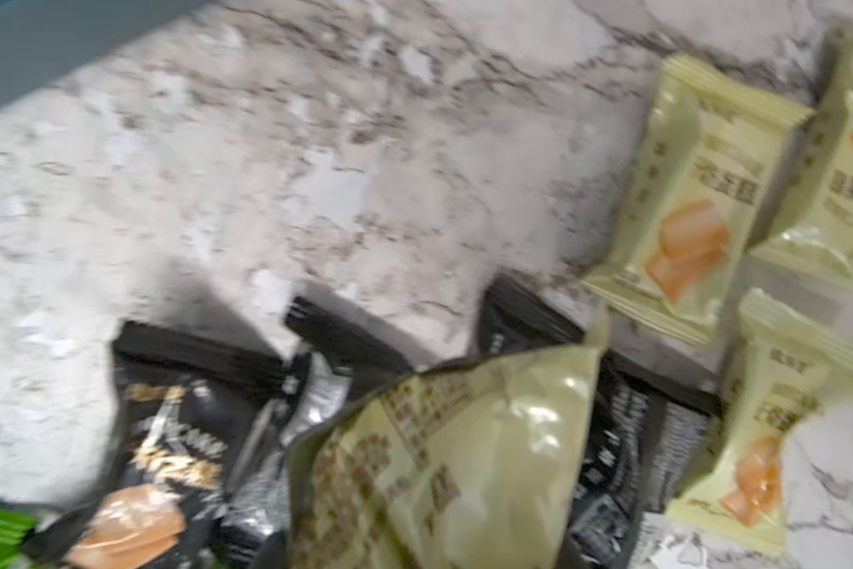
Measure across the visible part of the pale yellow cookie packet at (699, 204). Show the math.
Real span ≈ 4.3 cm
Endpoints: (632, 175), (752, 228)
Span in the image = √((752 − 632)² + (228 − 175)²) = 131 px
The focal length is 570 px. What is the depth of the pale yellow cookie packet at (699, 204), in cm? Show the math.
Distance = focal length × real span / span in the image = 570 × 4.3 / 131 = 18.7 cm
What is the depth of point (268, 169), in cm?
17.9
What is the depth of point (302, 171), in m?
0.181
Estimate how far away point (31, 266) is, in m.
0.170
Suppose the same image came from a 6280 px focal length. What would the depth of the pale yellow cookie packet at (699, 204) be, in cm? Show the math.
Distance = focal length × real span / span in the image = 6280 × 4.3 / 131 = 206.1 cm
